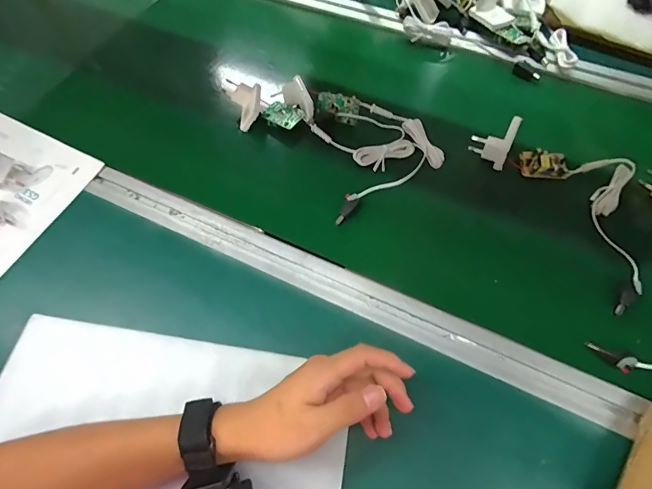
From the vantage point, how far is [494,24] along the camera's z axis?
0.559m

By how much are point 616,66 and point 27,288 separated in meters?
0.812

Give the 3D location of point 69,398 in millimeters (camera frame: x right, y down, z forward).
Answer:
(-239, 144, 356)

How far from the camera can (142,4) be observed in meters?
0.740

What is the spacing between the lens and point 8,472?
274mm

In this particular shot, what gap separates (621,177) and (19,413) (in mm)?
671

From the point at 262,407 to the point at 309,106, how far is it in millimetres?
365

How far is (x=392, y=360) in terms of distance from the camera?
0.974ft

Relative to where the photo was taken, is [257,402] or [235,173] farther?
[235,173]

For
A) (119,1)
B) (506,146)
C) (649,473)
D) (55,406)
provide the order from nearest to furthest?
(649,473), (55,406), (506,146), (119,1)

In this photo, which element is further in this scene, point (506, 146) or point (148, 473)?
point (506, 146)

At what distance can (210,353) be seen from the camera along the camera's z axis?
0.375 m

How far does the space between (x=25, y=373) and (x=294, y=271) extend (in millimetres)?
273

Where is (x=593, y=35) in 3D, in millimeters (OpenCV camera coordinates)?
(381, -297, 544)

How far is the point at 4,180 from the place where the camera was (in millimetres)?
469

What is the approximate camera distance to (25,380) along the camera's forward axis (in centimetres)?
36.2

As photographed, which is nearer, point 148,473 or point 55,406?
point 148,473

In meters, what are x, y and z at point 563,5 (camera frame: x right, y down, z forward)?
(0.370, -0.372, 0.594)

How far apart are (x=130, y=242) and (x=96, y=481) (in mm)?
256

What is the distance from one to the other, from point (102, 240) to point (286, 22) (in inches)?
28.61

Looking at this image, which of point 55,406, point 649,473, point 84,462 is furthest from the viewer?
point 55,406

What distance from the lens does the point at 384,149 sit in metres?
0.481

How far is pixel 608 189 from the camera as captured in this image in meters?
0.442
